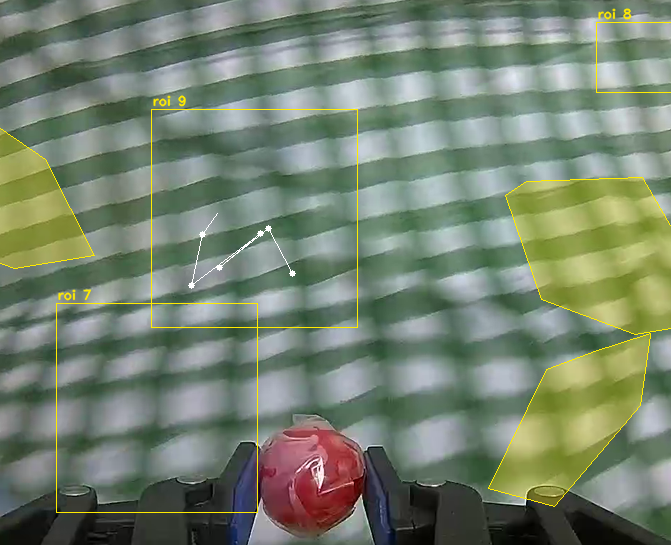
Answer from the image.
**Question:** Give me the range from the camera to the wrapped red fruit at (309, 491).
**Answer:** 12.1 centimeters.

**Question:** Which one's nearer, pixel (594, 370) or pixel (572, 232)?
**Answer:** Pixel (594, 370).

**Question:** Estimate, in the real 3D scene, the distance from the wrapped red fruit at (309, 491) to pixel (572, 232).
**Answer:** 43.7 centimeters.

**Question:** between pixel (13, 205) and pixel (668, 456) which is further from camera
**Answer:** Pixel (13, 205).

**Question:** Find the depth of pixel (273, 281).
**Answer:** 48.9 centimeters.

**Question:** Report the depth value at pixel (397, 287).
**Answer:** 45.5 centimeters.

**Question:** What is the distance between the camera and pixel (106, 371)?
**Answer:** 41.5 centimeters.

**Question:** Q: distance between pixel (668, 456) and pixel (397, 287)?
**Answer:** 25.9 centimeters.

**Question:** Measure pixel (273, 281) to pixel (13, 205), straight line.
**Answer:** 32.0 centimeters.

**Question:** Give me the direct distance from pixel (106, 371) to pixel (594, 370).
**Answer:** 38.8 centimeters.

